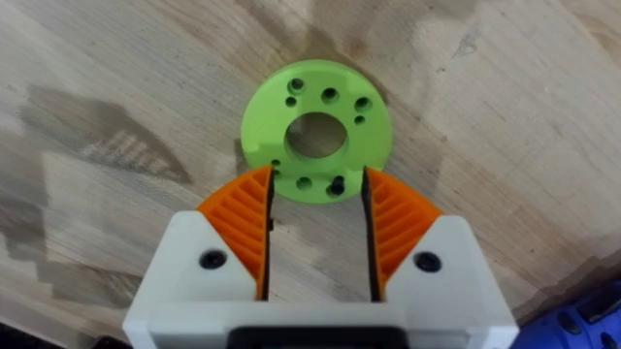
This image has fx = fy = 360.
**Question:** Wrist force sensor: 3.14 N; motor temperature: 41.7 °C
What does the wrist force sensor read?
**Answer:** 3.14 N

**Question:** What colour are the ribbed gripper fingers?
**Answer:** The ribbed gripper fingers are orange.

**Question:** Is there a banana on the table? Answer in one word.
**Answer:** No

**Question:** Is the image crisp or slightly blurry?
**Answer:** Slightly blurry

**Question:** What is the depth value of the spot at <539, 151> in mm? Answer in JSON.
**Answer:** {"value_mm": 242}

**Question:** Let me know the depth of the spot at <128, 142>. (in mm) Answer in JSON.
**Answer:** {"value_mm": 233}

